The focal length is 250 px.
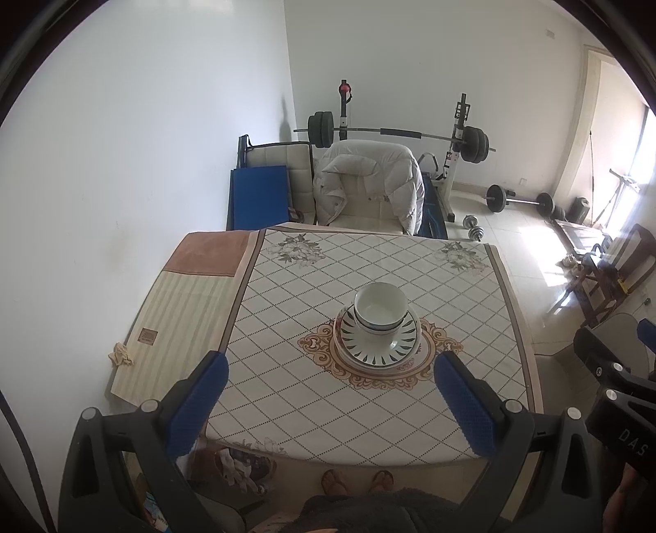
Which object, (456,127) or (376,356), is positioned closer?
(376,356)

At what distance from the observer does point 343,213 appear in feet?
4.505

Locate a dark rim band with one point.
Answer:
[381, 328]

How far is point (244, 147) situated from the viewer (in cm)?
120.6

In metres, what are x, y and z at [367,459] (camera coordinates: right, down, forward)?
(0.077, 0.368, 0.415)

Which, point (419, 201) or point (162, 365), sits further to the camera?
point (419, 201)

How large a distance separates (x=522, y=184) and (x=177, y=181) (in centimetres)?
315.3

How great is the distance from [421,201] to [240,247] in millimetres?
969

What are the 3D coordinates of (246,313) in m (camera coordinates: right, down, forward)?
(-0.228, 0.093, 0.660)

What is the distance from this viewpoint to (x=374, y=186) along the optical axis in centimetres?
123.3

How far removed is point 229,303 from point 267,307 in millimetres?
120

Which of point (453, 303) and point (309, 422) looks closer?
point (309, 422)

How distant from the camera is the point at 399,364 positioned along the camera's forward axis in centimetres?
50.8

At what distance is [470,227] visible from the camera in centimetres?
188.2

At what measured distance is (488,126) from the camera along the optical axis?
1735 millimetres

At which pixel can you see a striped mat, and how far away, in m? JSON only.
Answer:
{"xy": [185, 312], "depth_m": 0.669}

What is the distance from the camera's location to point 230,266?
775 millimetres

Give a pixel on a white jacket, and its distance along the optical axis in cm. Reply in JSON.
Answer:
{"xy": [369, 185], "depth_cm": 123.2}

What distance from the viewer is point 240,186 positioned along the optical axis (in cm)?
120.3

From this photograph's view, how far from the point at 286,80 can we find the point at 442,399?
2.369m

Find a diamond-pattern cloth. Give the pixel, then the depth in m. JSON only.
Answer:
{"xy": [369, 394], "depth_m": 0.509}
